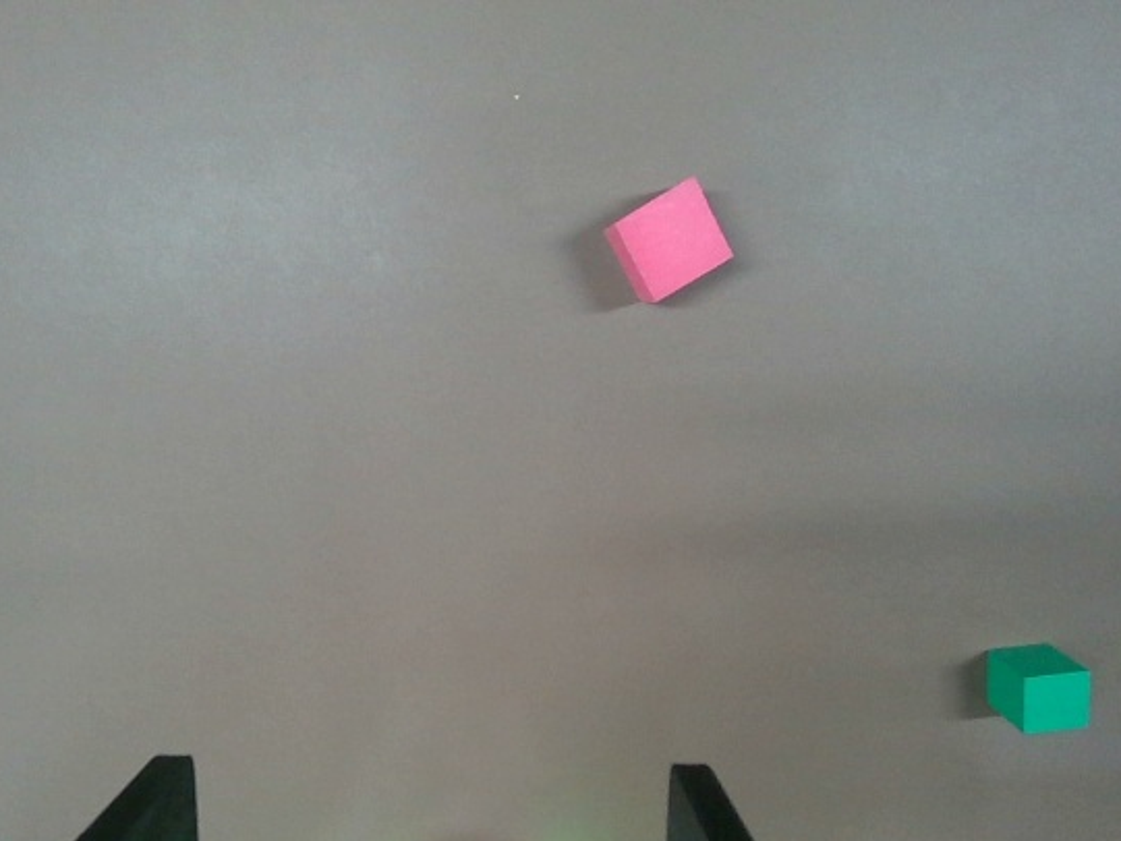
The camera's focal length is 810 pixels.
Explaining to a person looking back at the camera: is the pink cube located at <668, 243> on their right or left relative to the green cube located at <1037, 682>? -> Right.
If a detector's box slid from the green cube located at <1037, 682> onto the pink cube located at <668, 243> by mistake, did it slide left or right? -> Left.
